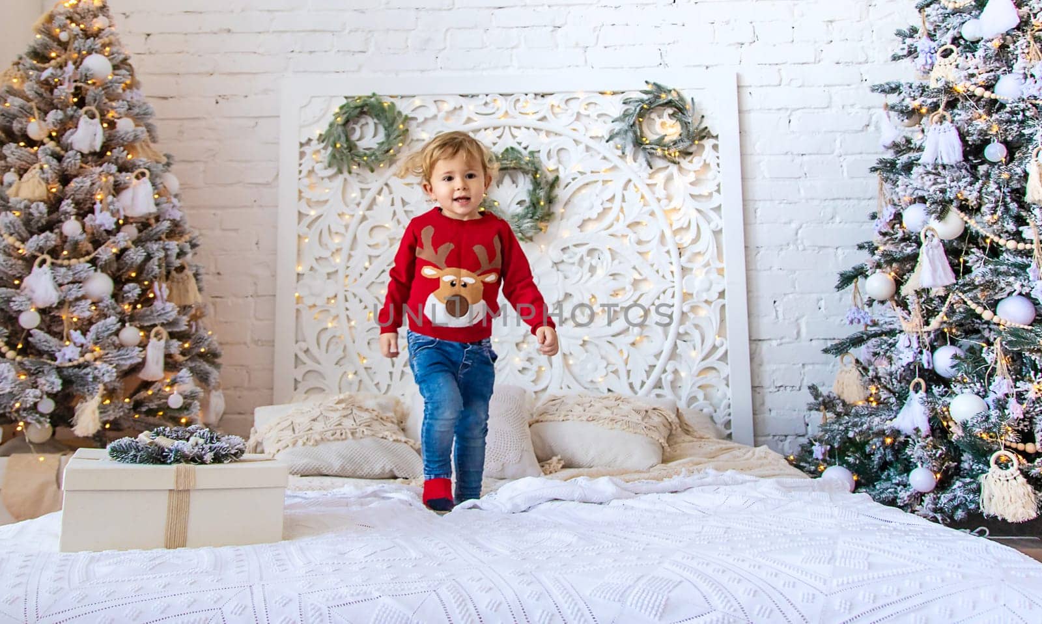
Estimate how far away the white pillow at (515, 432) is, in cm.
234.6
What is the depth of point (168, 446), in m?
1.315
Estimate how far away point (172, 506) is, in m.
1.222
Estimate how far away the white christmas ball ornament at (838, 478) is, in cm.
246.7
